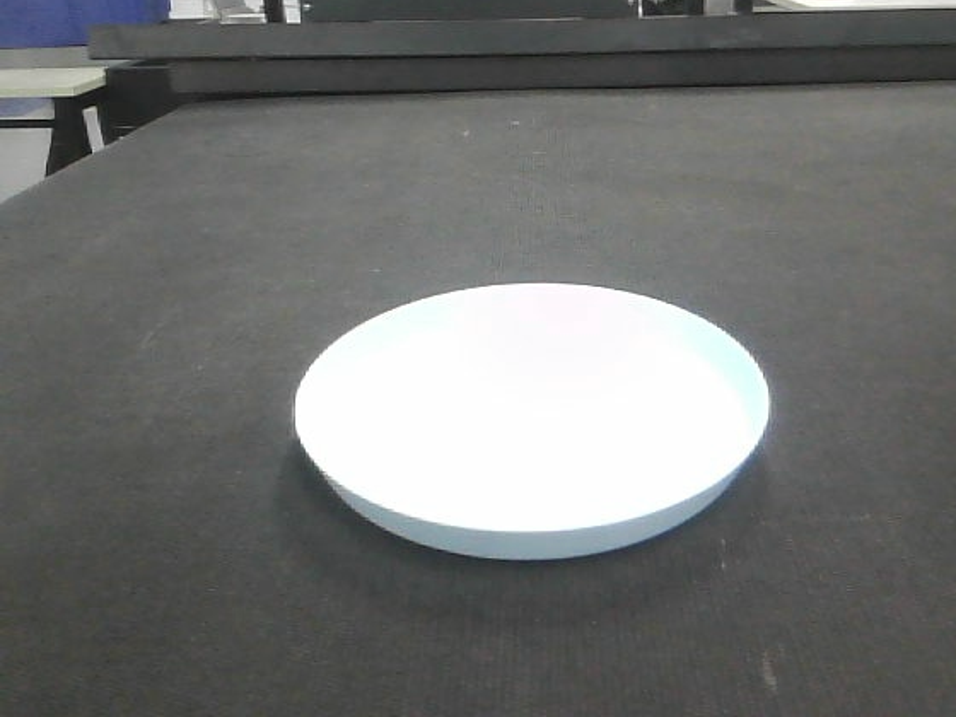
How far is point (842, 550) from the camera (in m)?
0.273
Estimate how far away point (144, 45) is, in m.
0.999
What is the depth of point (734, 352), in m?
0.356
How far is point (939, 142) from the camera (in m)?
0.740
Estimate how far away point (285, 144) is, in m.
0.811
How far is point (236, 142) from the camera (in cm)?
81.9
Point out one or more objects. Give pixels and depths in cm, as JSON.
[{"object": "black metal frame rack", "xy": [343, 0], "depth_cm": 175.2}]
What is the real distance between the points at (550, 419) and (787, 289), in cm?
19.2
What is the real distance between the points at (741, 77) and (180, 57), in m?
0.672
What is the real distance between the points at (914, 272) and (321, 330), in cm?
33.4
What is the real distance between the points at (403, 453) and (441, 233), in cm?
26.5
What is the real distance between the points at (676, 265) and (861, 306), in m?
0.112
